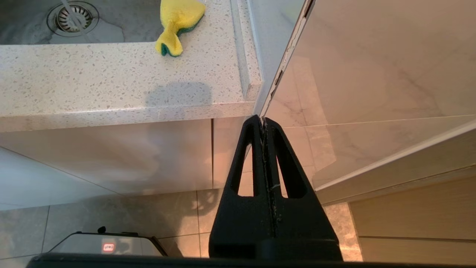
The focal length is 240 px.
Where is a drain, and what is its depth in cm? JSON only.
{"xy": [65, 22], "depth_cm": 58.1}
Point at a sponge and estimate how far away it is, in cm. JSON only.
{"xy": [182, 12], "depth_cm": 31.1}
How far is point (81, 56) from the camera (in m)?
0.303
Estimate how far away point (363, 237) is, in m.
1.024
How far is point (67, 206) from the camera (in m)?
1.004
